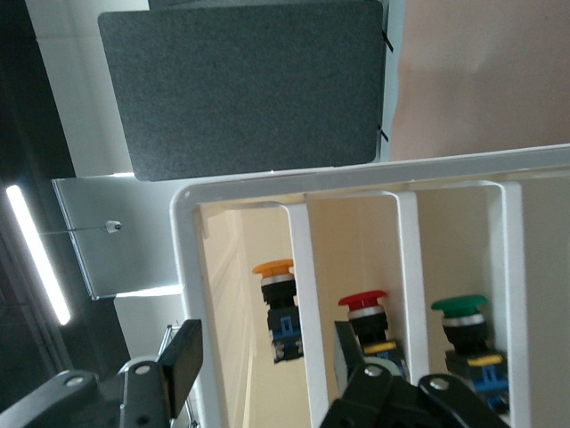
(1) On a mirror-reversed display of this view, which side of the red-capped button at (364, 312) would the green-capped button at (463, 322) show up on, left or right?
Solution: left
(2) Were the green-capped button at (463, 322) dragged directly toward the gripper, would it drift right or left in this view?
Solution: left
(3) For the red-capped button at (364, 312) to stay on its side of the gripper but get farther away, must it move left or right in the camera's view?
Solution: right
